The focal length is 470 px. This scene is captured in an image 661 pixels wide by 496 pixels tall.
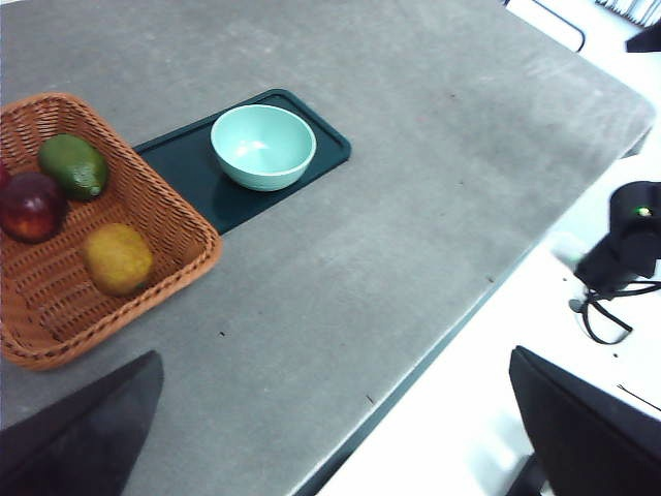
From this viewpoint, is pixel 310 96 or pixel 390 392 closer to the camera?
pixel 390 392

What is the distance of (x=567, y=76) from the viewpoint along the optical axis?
0.886m

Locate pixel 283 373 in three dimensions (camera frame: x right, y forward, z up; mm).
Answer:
(-53, 451, -120)

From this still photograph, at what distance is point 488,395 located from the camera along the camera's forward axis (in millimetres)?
482

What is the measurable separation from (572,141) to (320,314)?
54.5 cm

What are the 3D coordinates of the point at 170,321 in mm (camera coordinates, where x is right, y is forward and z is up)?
(-163, 459, -72)

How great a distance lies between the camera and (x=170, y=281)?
0.414 metres

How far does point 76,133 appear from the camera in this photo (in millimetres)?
532

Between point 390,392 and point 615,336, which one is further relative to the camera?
point 615,336

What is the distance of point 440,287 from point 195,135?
366 millimetres

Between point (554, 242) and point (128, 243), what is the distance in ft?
1.689

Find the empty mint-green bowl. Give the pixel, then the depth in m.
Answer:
[263,145], 0.610 m

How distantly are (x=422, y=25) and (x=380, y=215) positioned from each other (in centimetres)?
49.7

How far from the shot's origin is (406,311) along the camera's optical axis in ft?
1.699

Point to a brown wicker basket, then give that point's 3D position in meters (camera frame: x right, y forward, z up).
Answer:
(177,212), at (-0.159, 0.463, 0.036)

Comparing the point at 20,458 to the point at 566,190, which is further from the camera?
the point at 566,190

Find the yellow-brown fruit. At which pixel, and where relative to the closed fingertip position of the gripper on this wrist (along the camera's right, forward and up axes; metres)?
[119, 259], offset (-0.199, 0.303, 0.020)

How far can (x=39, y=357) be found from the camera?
36.1 centimetres

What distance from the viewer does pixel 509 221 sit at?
24.92 inches

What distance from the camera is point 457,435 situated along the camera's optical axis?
45.3 cm
